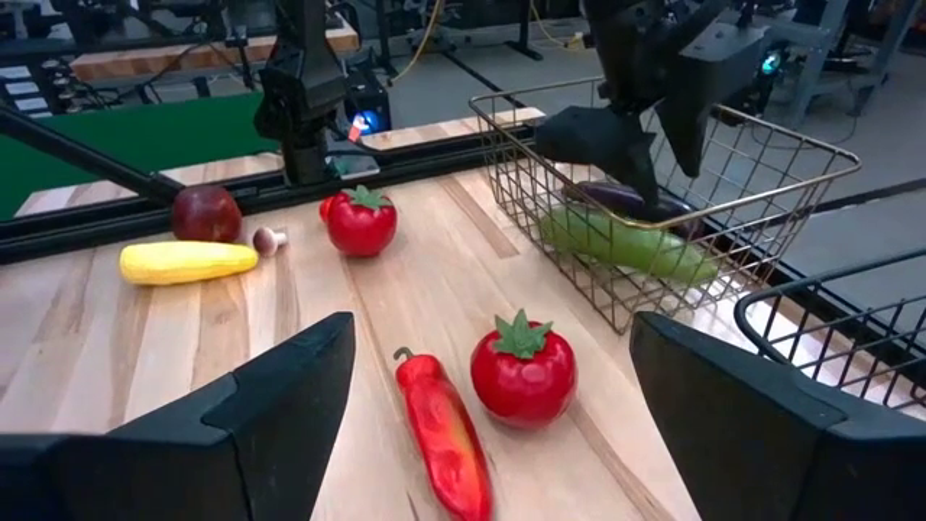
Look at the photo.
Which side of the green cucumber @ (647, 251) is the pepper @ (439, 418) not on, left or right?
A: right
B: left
A
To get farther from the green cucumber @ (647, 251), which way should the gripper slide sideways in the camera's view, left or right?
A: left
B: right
A
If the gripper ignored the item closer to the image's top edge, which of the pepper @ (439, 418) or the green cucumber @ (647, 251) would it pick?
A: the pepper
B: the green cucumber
A
